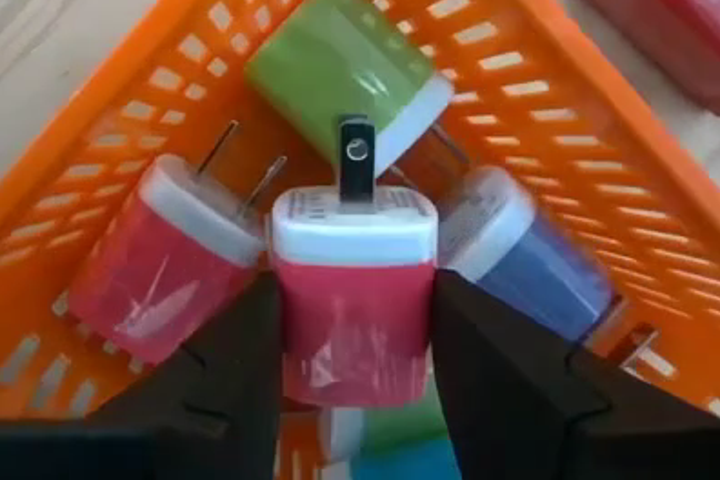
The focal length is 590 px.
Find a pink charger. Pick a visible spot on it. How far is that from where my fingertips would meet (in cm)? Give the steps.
Where the fingertips would meet: pixel (361, 294), depth ≈ 11.0 cm
Pink charger: pixel (351, 233), depth ≈ 8.6 cm
Forward = object depth - fingertip depth = 8.6 - 11.0 = -2.4 cm
Right of the fingertips ≈ -0.4 cm
Down from the fingertips ≈ -1.3 cm
Distance = √(forward² + right² + down²) = √((-2.4)² + (-0.4)² + (-1.3)²) = 2.8 cm
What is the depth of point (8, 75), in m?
0.129
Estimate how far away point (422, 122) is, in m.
0.106
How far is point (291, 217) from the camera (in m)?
0.089
